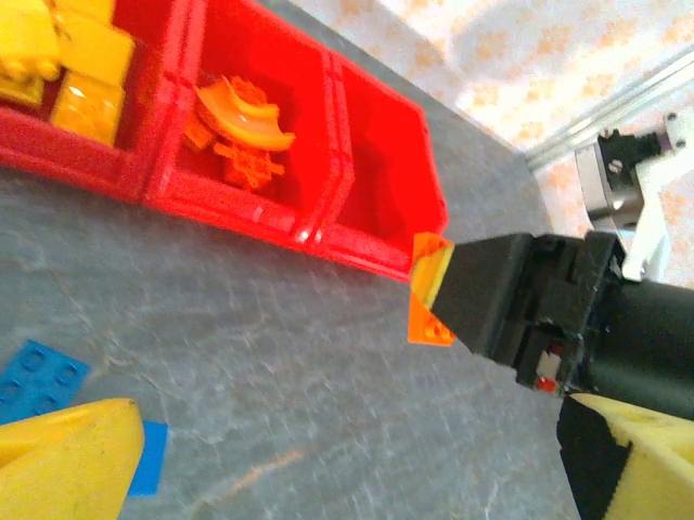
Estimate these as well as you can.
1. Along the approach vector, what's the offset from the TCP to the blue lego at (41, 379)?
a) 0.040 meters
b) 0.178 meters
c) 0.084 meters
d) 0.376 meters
c
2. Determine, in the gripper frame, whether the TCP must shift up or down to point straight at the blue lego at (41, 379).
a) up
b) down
b
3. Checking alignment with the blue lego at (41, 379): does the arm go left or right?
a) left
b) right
a
